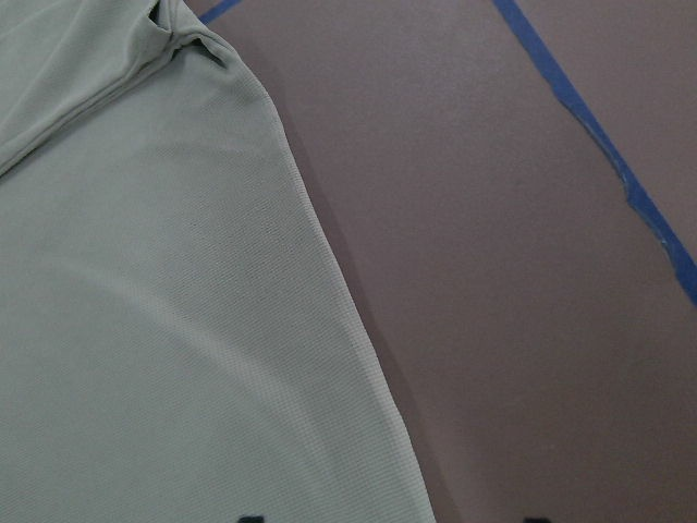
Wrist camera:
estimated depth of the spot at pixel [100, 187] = 0.352 meters
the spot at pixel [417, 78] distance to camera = 0.294 meters
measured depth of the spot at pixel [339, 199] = 0.291 meters
